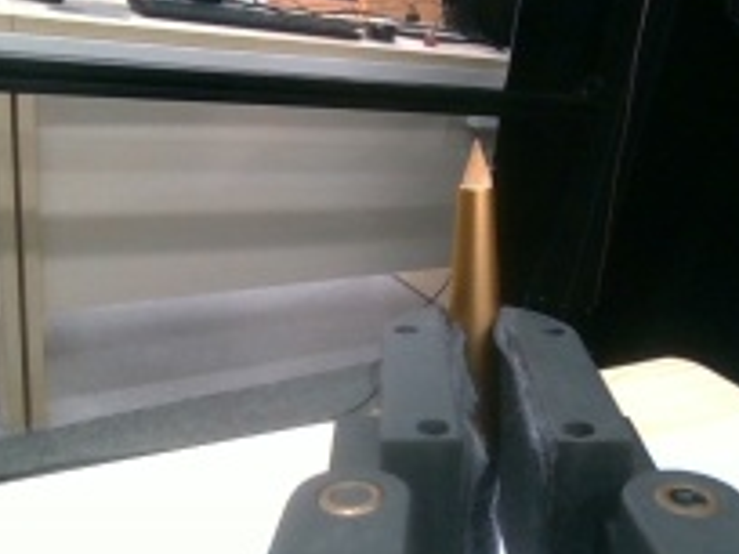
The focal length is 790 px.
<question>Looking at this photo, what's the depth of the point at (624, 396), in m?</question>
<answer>0.531</answer>
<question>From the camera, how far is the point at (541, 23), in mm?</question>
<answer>1291</answer>
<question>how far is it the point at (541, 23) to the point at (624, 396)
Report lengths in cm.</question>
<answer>91.2</answer>
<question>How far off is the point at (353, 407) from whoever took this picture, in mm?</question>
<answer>1749</answer>
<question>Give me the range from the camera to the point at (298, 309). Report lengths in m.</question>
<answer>1.991</answer>
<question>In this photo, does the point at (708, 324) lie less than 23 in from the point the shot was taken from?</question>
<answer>No.</answer>
